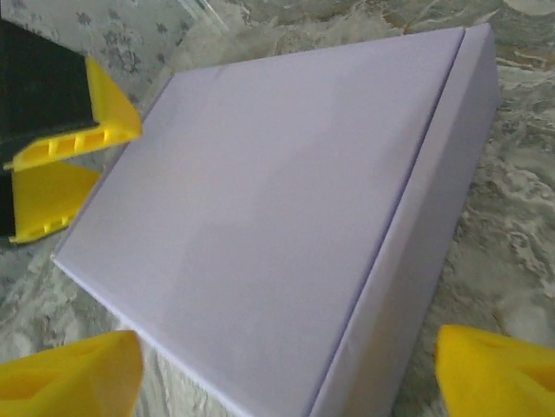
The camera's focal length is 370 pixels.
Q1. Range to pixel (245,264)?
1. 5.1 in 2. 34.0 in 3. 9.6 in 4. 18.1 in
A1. 1

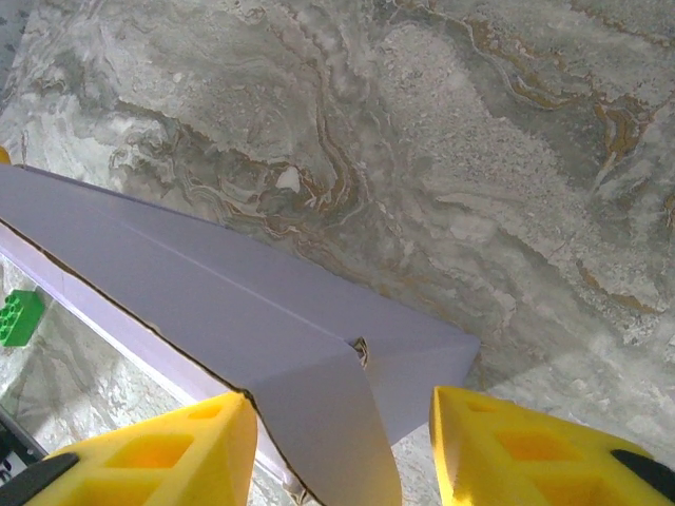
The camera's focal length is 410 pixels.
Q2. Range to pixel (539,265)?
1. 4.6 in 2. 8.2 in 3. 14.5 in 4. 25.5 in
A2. 2

